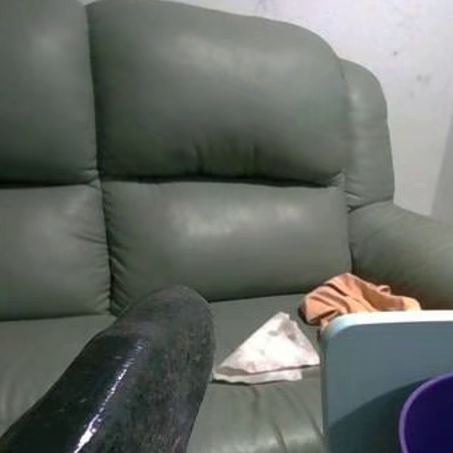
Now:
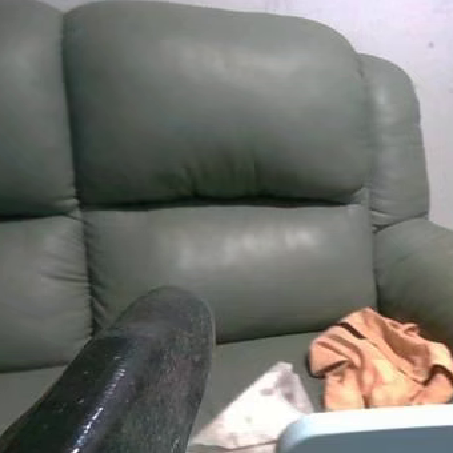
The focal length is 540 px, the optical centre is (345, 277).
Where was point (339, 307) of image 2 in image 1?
[321, 272]
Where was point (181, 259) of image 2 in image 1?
[189, 226]
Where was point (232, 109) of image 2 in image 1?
[238, 99]
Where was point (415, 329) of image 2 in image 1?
[388, 290]
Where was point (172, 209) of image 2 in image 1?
[181, 183]
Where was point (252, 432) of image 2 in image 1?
[266, 361]
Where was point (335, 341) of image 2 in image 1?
[324, 296]
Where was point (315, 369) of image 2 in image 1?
[309, 317]
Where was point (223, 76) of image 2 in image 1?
[230, 70]
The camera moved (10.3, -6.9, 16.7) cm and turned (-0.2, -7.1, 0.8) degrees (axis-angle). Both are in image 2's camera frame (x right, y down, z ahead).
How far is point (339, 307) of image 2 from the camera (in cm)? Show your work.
In image 1: (321, 272)
Lens distortion: small
Without the rotation = (321, 272) rotated by (0.2, 7.1, -0.8) degrees = (388, 270)
Shift in x = 388 - 339 = 49 px
Pixels from centre = 388 - 345 = 43 px
Depth = (focal length * move right - pixels from centre * move ahead) / shift = (540 * 10.3 - 43 * 16.7) / 49 = (5562 - 718.1) / 49 = 4843.9 / 49 = 98.9 cm
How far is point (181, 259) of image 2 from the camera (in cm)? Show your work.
In image 1: (189, 226)
Lens distortion: small
Without the rotation = (189, 226) rotated by (0.2, 7.1, -0.8) degrees = (259, 227)
Shift in x = 259 - 181 = 78 px
Pixels from centre = 259 - 345 = -86 px
Depth = (focal length * move right - pixels from centre * move ahead) / shift = (540 * 10.3 - (-86) * 16.7) / 78 = (5562 - (-1436.2)) / 78 = 6998.2 / 78 = 89.7 cm
